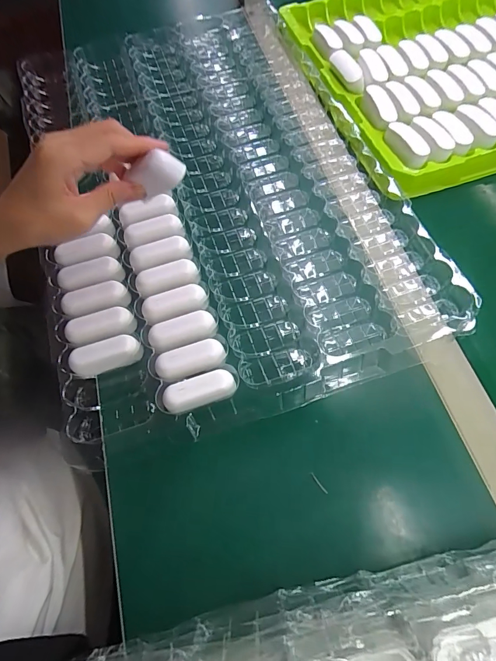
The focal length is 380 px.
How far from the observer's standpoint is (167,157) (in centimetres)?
28.6

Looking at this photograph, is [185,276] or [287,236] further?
[287,236]

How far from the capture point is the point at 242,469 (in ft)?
1.093

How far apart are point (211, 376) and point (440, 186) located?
35.2 cm

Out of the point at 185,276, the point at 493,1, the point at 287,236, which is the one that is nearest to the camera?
the point at 185,276

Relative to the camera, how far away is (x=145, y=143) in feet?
0.936

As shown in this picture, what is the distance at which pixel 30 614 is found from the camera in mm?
297

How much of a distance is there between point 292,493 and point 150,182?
0.287 meters

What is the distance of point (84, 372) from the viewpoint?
341 millimetres

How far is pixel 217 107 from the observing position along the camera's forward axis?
1.660 feet

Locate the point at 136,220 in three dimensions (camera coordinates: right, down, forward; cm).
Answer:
(-12.2, -12.2, 40.8)

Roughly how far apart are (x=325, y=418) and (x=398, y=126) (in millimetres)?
352

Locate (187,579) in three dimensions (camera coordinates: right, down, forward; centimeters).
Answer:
(-4.8, 19.5, 30.1)

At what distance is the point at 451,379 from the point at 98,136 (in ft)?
1.181

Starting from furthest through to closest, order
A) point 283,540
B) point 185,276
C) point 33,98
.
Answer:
point 33,98
point 185,276
point 283,540

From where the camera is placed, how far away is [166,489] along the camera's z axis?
1.066ft

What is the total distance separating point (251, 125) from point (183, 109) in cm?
10.2

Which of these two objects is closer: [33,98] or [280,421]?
[280,421]

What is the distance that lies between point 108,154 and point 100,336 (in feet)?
0.529

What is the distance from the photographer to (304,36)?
1.790 ft

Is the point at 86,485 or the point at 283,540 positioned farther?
the point at 86,485

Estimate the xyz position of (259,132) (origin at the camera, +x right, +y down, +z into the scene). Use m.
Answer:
(0.016, -0.264, 0.492)

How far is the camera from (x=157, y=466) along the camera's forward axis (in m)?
0.327
